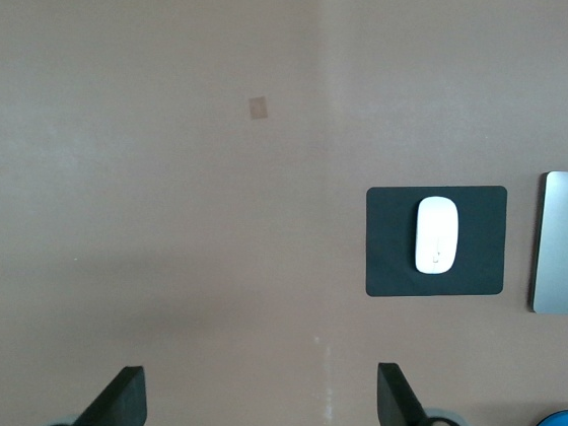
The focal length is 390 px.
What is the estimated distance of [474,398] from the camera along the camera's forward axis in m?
0.594

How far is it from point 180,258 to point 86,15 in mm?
363

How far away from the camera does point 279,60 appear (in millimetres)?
557

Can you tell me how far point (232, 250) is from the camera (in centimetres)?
57.8

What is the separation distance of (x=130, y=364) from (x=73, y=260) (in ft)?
0.587

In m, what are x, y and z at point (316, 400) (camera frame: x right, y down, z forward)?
(0.051, 0.288, 0.595)

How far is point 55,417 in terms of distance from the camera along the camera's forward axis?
59.9 centimetres

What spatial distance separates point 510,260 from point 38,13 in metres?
0.764

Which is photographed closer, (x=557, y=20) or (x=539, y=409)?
(x=557, y=20)

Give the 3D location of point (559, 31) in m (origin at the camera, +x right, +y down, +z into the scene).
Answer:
(0.388, -0.255, 0.553)

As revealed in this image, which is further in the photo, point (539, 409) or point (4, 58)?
point (539, 409)

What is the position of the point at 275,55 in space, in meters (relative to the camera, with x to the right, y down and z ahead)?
(-0.012, -0.221, 0.556)

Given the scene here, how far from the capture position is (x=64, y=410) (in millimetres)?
598

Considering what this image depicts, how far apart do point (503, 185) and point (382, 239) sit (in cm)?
19.4

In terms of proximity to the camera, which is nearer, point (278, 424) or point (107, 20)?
point (107, 20)

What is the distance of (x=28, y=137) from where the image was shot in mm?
567

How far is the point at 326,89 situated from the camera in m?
0.560

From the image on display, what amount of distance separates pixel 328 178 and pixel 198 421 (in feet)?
1.387

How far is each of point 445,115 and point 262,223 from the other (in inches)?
12.06

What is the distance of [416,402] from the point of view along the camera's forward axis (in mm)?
118

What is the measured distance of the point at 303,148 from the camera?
0.566 metres
